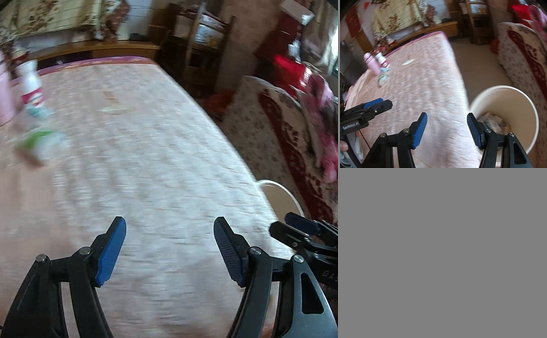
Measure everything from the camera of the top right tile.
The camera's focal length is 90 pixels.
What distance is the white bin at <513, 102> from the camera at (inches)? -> 9.6 inches
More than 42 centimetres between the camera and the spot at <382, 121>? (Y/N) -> N
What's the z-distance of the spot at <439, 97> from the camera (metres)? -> 0.192 metres
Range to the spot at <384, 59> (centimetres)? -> 40.4 centimetres
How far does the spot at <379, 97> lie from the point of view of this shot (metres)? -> 0.269 metres
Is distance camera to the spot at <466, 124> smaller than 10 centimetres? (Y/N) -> N
